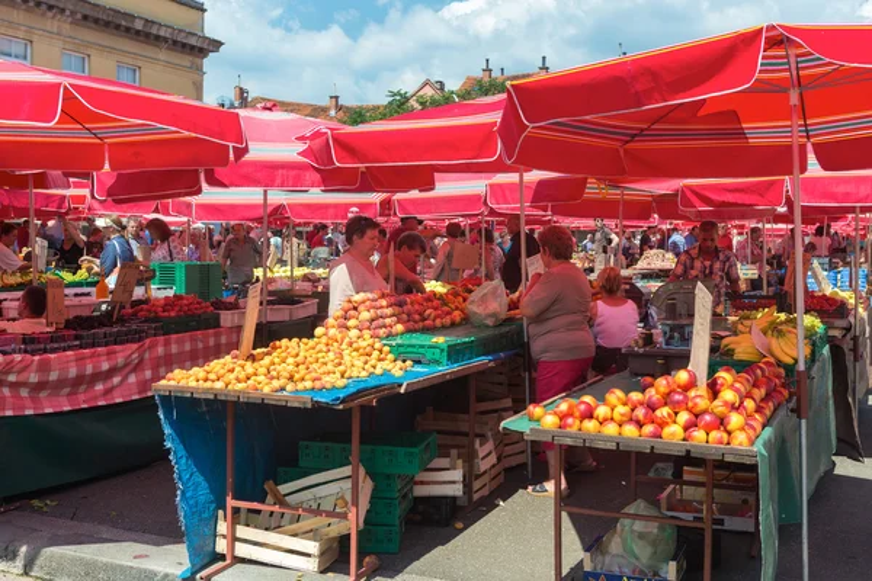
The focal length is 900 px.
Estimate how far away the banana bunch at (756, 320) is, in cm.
686.1
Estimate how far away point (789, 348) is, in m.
5.79
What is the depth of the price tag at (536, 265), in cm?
789.1
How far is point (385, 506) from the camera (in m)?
5.75
